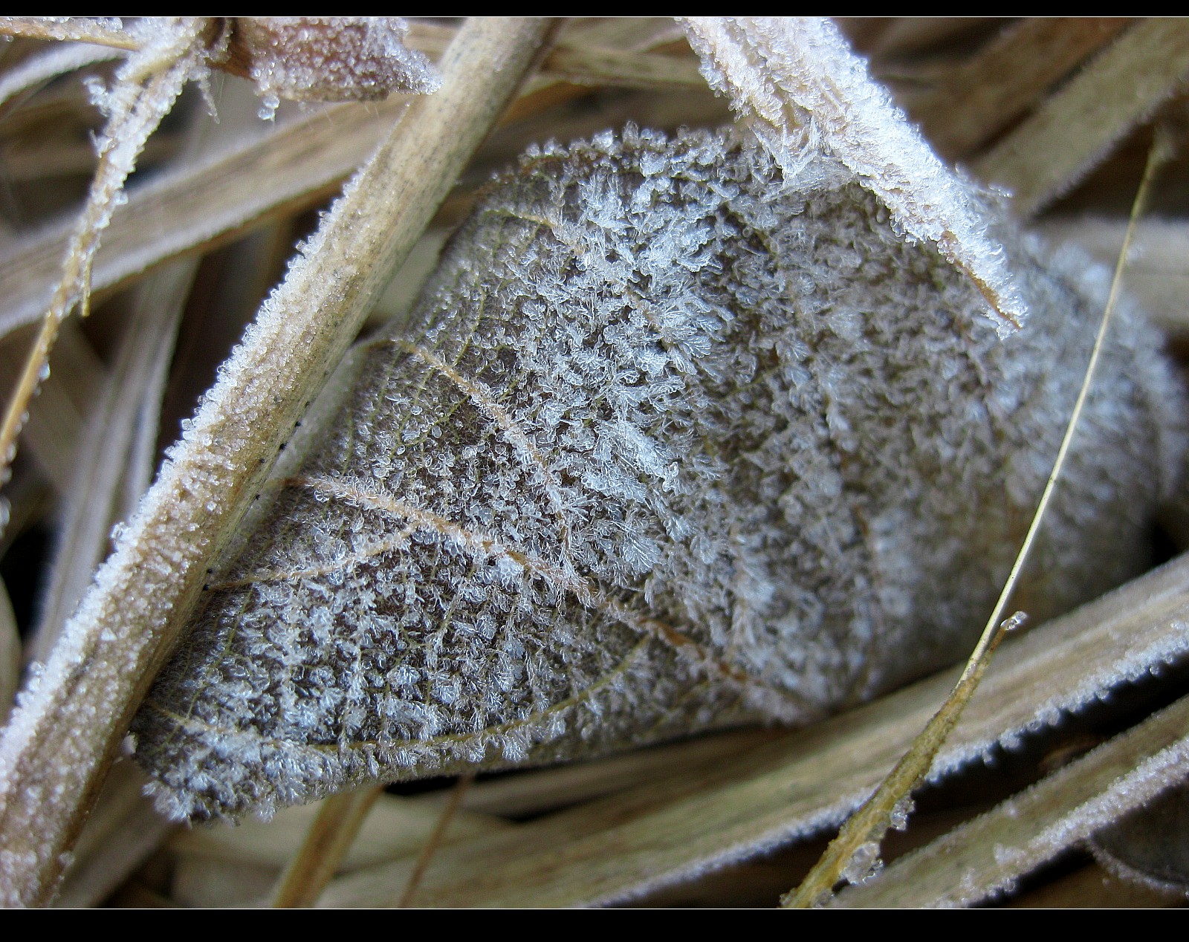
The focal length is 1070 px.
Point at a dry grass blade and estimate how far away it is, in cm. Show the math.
Position in the image: (980, 659)
Edge pixels: (820, 902), (1164, 142)
Size in pixels = √((1164 - 820)² + (902 - 142)²) = 834 px
True size ≈ 3.7 cm
Depth = focal length · true size / size in pixels = 1070 · 3.7 / 834 = 4.7 cm
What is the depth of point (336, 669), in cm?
4.4
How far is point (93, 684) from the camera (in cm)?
4.2
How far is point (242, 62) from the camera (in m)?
0.045
